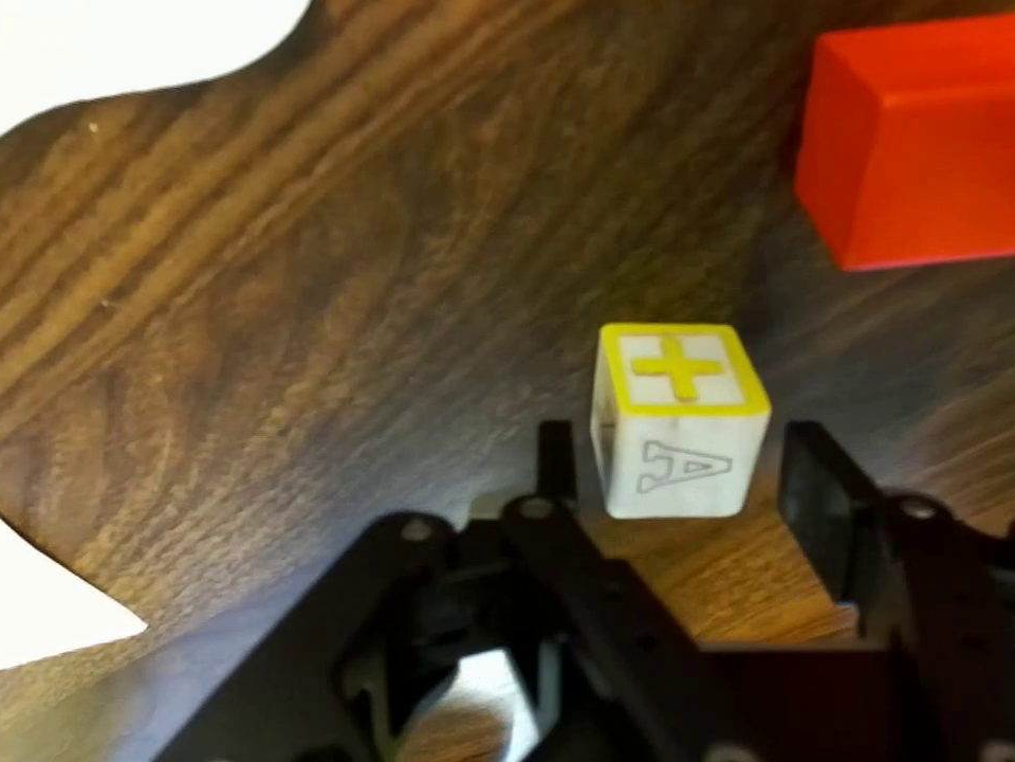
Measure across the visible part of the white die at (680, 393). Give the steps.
Physical size ≈ 4.0 cm
Edges: (680, 324), (680, 518)
Size in pixels = 518 - 324 = 194 px
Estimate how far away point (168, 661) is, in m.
0.24
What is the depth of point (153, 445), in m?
0.18
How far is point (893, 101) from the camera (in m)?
0.11
